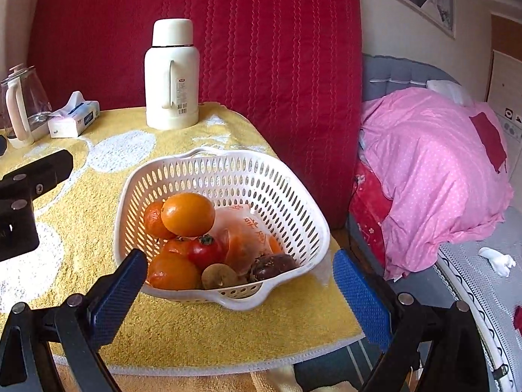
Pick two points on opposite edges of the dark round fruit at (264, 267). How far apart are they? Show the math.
Real size ≈ 3.8 cm
Edges: (247, 273), (293, 258)
Apparent size = sqrt((293 - 247)^2 + (273 - 258)^2) = 48 px
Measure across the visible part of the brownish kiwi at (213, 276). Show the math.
Real size ≈ 2.6 cm
Edges: (201, 278), (236, 273)
Apparent size = sqrt((236 - 201)^2 + (278 - 273)^2) = 35 px
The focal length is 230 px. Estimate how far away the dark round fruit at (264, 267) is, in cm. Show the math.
Distance = focal length * real size / apparent size = 230 * 3.8 / 48 = 18.2 cm
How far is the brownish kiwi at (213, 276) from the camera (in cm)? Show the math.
Distance = focal length * real size / apparent size = 230 * 2.6 / 35 = 17.1 cm
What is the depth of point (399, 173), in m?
0.867
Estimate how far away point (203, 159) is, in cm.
25.5
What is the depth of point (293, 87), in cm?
96.9
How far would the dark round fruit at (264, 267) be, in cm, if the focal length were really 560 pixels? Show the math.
Distance = focal length * real size / apparent size = 560 * 3.8 / 48 = 44.3 cm
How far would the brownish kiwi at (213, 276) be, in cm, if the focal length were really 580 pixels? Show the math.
Distance = focal length * real size / apparent size = 580 * 2.6 / 35 = 43.1 cm
